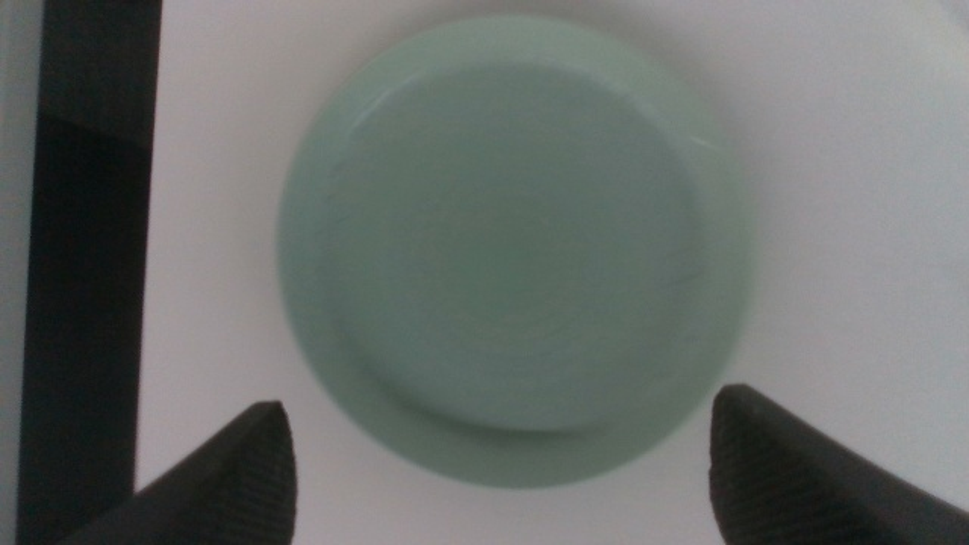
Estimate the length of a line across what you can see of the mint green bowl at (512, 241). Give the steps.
Real size: about 19.3 cm
Edges: (279, 251), (751, 251)
Size in the image = 751 - 279 = 472 px
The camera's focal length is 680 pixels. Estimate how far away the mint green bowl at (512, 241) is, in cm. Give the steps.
Distance = focal length * real size / size in the image = 680 * 19.3 / 472 = 27.8 cm
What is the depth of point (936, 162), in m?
0.28
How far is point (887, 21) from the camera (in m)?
0.28
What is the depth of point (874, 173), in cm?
28.2
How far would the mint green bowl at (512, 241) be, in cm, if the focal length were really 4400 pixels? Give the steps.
Distance = focal length * real size / size in the image = 4400 * 19.3 / 472 = 179.9 cm
